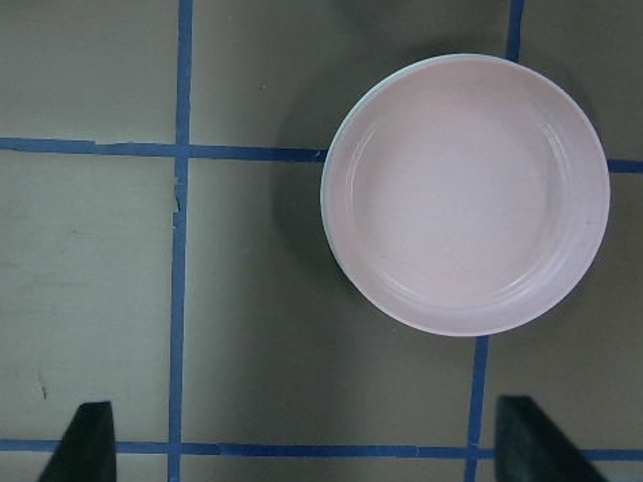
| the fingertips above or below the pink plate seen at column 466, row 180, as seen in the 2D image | below |
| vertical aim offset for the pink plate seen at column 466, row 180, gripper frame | 2.8 centimetres up |
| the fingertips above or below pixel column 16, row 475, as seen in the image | above |
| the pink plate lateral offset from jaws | 14.6 centimetres to the right |
